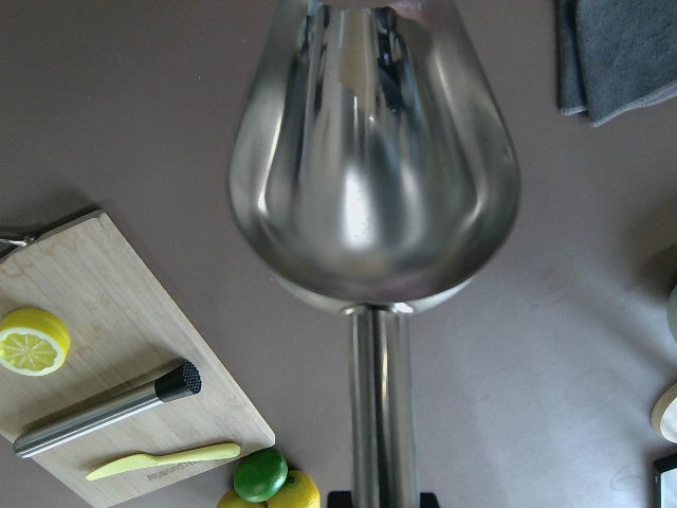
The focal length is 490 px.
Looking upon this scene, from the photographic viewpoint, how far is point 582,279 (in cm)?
51.4

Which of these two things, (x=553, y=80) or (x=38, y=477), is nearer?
(x=553, y=80)

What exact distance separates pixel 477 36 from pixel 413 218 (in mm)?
318

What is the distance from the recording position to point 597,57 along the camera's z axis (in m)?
0.39

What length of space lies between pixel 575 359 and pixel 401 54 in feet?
1.83

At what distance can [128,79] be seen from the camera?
1.184 ft

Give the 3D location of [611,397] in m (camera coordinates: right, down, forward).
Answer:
(0.345, 0.184, 0.620)

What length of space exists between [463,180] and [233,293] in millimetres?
378

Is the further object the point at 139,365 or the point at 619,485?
the point at 619,485

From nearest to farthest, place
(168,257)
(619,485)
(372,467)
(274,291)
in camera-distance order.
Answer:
(372,467), (168,257), (274,291), (619,485)

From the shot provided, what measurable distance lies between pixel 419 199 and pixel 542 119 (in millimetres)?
354

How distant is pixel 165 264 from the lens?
44.2cm

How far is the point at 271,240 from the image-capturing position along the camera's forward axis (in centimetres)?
12.3

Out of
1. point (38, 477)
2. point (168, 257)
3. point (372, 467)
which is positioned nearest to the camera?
point (372, 467)

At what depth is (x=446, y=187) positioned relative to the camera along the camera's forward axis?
11.6cm

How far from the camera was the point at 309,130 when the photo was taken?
4.56 inches

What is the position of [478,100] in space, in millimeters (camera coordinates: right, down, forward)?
(35, -38, 122)

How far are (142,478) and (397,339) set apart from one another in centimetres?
56.7

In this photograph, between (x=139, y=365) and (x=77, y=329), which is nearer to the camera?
(x=77, y=329)

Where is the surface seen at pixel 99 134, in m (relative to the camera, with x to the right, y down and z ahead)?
(-0.186, -0.091, 0.378)

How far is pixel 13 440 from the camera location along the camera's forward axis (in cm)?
50.7

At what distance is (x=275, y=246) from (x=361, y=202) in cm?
2.5

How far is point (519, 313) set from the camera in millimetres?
527
